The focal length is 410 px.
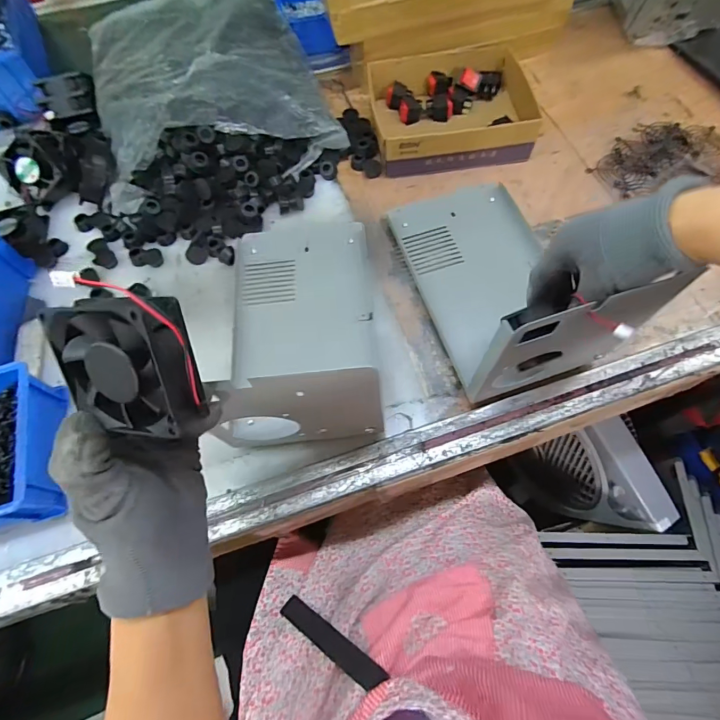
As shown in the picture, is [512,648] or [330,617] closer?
[512,648]

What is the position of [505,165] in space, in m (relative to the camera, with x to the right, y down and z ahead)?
(0.206, -0.271, 0.571)

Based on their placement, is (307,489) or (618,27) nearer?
(307,489)

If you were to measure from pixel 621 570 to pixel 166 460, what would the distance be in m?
0.716

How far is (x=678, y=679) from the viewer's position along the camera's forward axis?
56.4 cm

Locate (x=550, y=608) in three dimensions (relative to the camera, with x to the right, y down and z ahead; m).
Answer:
(0.198, 0.258, 0.399)

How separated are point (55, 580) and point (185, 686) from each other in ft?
0.693

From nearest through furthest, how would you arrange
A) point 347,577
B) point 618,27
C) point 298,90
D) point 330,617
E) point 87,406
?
point 87,406, point 330,617, point 347,577, point 298,90, point 618,27

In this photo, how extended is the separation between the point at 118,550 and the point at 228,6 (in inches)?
30.20

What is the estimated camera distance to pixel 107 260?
0.539 meters

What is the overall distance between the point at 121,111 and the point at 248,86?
6.25 inches

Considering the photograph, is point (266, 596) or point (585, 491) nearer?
point (266, 596)

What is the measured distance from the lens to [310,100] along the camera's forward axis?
0.545 m

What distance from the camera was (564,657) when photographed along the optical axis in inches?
14.48

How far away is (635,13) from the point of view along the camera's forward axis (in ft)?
2.013

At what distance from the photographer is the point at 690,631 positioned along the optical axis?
1.891 ft

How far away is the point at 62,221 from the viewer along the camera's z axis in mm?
568

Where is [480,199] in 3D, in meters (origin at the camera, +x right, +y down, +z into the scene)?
(0.154, -0.202, 0.517)

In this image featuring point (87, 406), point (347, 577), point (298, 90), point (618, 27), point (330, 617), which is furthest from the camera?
point (618, 27)

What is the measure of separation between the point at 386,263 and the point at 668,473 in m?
0.606

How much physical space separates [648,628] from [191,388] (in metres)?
0.771

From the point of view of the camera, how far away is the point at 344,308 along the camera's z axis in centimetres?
47.7

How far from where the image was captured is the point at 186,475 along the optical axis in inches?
10.92
